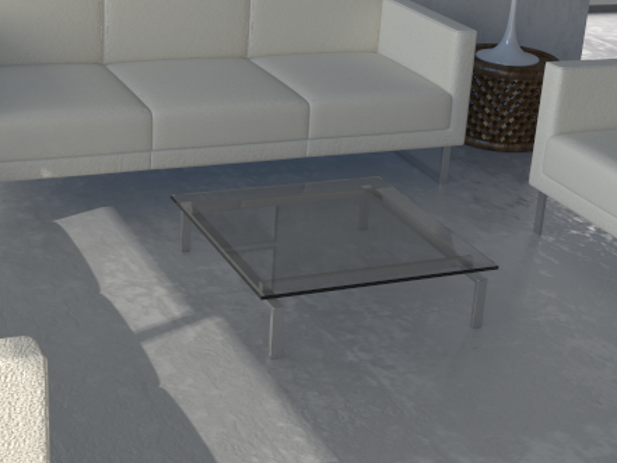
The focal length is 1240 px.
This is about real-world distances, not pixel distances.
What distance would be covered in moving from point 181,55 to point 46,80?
614 mm

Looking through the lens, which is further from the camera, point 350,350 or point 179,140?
point 179,140

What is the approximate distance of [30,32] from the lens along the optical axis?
4450 millimetres

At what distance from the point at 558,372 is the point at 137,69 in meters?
2.00

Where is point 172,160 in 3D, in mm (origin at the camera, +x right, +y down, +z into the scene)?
(-457, -241, 4210)

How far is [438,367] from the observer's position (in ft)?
11.0

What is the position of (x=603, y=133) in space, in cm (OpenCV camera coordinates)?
(99, -33, 414)

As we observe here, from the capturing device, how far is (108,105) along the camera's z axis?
13.4ft

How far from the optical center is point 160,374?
3.21m

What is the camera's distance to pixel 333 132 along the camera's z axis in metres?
4.40

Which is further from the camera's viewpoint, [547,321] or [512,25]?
[512,25]

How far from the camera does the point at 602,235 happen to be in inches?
170

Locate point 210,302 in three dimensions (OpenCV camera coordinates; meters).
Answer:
(-0.28, 0.21, 3.63)

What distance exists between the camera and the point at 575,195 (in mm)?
4045

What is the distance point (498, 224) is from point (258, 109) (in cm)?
93

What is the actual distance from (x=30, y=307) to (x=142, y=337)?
1.20ft

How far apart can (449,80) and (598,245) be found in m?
0.83

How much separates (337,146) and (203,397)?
1562mm

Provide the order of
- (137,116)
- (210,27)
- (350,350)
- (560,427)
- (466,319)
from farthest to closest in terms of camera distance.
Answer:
(210,27), (137,116), (466,319), (350,350), (560,427)

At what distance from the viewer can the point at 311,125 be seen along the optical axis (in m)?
4.36

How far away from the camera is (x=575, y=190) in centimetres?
401

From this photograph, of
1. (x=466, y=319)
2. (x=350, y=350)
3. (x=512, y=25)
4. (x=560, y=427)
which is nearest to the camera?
(x=560, y=427)
